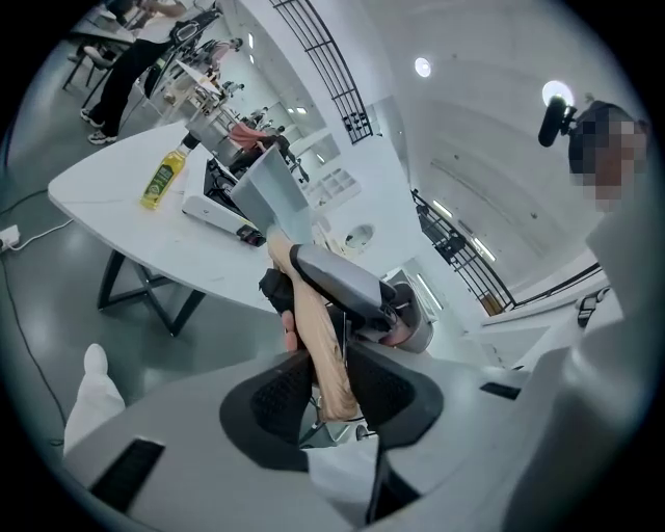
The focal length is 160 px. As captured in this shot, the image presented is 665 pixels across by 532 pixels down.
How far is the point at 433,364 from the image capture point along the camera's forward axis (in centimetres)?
6.4

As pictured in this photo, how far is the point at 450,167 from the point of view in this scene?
4.076 meters

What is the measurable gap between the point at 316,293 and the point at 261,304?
426 mm

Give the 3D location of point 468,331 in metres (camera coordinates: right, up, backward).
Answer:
(3.477, -1.705, -3.081)

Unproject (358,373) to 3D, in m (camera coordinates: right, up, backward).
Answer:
(0.018, -0.070, -0.089)

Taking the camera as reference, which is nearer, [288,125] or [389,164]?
[389,164]

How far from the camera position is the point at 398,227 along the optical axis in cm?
259.0

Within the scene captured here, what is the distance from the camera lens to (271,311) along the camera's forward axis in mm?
491

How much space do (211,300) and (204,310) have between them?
11.5 cm

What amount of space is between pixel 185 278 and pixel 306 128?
5.931 m

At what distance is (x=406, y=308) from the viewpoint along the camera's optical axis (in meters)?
0.161

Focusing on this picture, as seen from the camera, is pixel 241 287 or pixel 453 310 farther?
pixel 453 310

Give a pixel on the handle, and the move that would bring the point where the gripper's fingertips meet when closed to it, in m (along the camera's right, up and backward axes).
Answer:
(317,344), offset (-0.018, 0.000, 0.010)

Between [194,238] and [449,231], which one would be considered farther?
[449,231]

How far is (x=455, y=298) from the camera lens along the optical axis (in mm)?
3341

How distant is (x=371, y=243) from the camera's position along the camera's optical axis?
8.835 ft

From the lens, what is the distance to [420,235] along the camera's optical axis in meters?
2.404

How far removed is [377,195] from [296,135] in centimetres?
387.9
